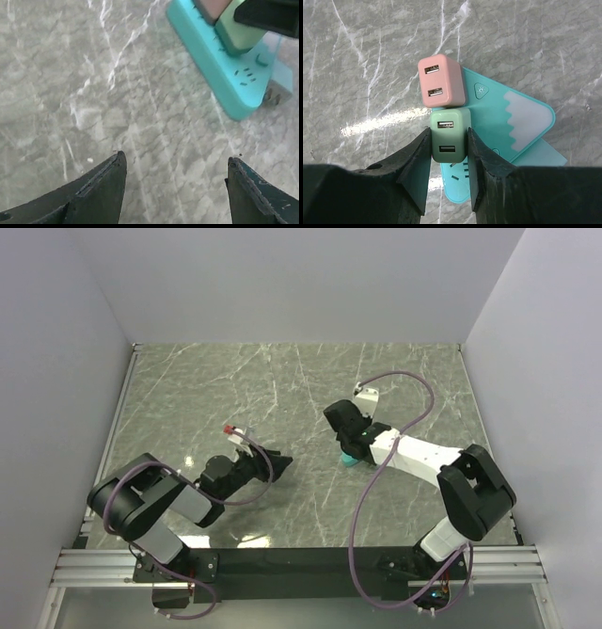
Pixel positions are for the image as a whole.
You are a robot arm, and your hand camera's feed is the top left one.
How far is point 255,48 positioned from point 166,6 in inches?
4.43

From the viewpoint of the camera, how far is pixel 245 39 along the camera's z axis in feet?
0.958

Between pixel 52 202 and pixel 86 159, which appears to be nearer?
pixel 52 202

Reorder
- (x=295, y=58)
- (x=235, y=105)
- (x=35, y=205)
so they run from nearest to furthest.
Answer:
(x=35, y=205), (x=235, y=105), (x=295, y=58)

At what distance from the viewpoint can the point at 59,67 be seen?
0.829 feet

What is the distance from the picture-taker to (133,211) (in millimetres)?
218

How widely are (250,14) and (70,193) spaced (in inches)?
8.90

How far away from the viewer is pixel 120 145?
0.240m

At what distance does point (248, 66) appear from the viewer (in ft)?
1.026

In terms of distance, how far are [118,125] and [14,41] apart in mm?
98

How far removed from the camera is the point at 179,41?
0.341 meters

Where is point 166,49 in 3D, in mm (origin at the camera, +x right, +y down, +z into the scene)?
(18, -63, 324)

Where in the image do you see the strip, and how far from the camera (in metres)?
(226,67), 0.304 metres

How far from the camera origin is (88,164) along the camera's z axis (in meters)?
0.222

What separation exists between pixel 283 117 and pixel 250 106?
0.322 ft

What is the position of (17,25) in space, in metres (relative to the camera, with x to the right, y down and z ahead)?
(-0.100, -0.065, 0.254)

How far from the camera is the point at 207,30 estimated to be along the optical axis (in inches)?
12.48

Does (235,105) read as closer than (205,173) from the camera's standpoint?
No
